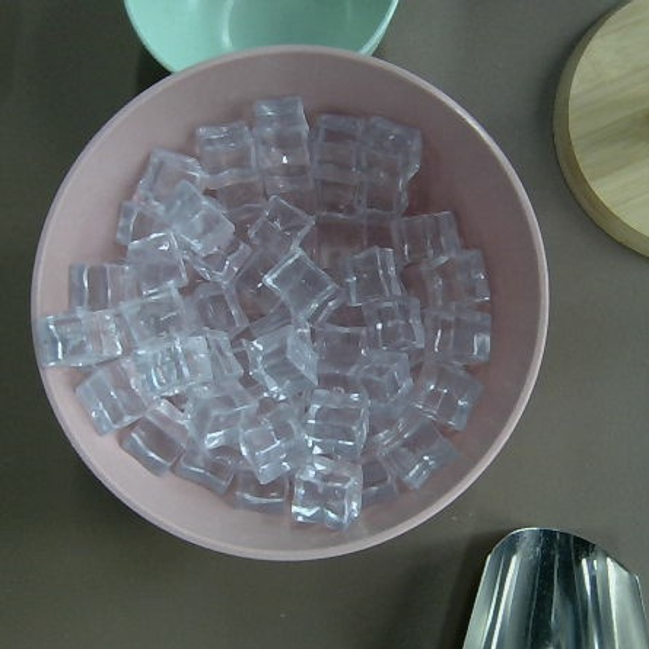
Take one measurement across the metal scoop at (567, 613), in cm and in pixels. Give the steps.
Real size ≈ 8.2 cm
Edges: (473, 613), (643, 613)
Size in pixels = 643 − 473 = 170 px
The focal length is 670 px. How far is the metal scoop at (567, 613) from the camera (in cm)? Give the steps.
Depth = focal length × real size ÷ size in pixels = 670 × 8.2 ÷ 170 = 32.3 cm
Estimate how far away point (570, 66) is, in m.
0.35
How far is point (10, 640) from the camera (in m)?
0.36
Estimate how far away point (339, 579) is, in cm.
34.7
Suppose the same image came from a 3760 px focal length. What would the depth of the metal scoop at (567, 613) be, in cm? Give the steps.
Depth = focal length × real size ÷ size in pixels = 3760 × 8.2 ÷ 170 = 181.4 cm
